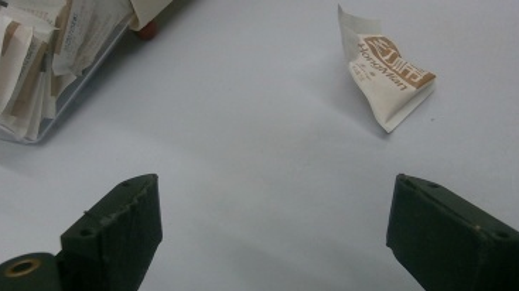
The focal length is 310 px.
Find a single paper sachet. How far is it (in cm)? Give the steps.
Pixel: (389, 75)
Opposite edges: (340, 34), (414, 107)
Apparent size = √((414 - 340)² + (107 - 34)²) = 104 px
Real size ≈ 5.3 cm
Distance from the camera = focal length × real size / apparent size = 310 × 5.3 / 104 = 15.8 cm
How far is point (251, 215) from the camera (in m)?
0.137
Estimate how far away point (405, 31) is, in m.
0.193
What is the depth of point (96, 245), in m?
0.062
